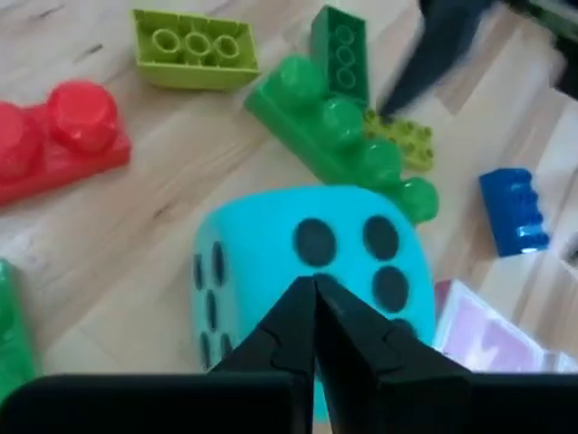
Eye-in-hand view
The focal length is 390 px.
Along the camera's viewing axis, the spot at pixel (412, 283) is fifteen centimetres out.
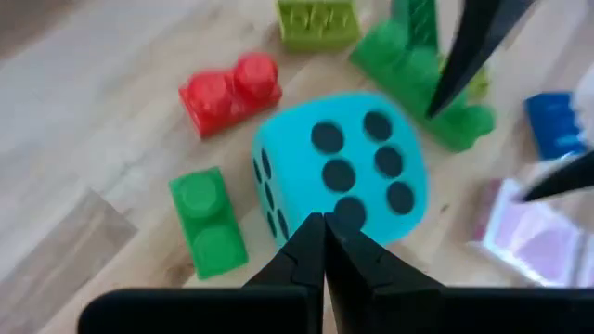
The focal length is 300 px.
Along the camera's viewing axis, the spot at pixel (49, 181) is eighteen centimetres out.
